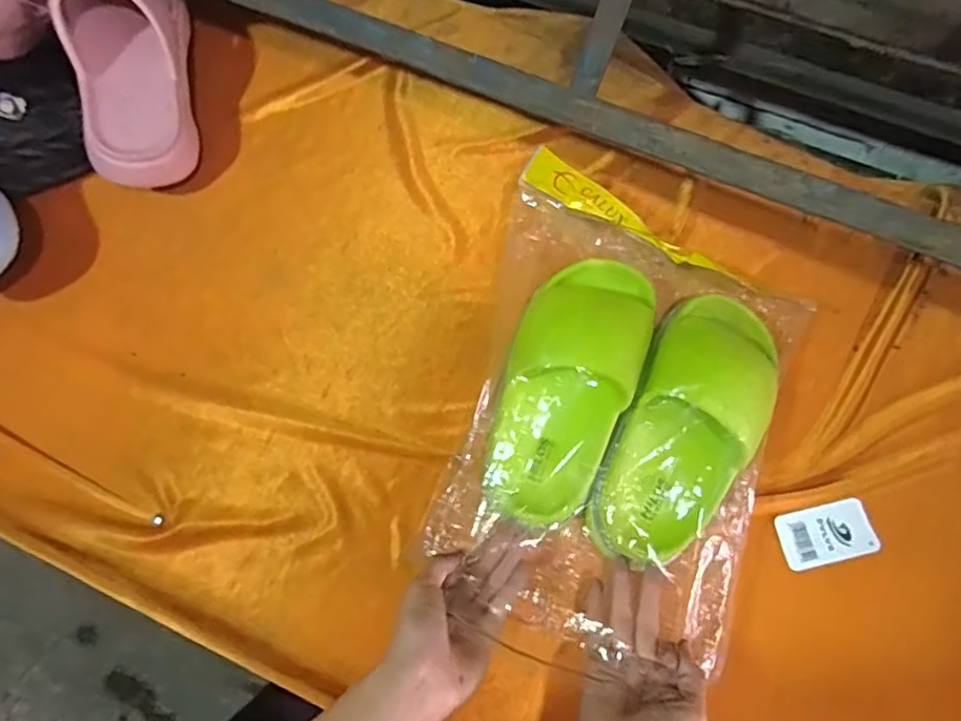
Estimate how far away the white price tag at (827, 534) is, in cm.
50.6
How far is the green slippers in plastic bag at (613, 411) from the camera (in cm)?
48.4
